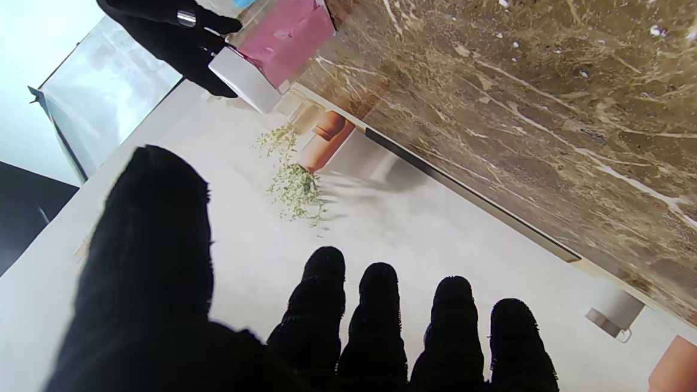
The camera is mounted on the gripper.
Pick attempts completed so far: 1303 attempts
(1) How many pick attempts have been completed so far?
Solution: So far, 1303 attempts have been completed.
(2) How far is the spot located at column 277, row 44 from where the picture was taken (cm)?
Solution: 34.5 centimeters
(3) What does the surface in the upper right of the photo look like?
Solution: It is a brown, marble-patterned surface with pale veins.
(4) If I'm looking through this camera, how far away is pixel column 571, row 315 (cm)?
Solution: 52.1 centimeters
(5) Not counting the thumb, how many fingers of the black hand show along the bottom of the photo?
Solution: Four fingers show along the bottom.
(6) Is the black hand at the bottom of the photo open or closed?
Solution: The hand is open, with its fingers apart from the thumb.
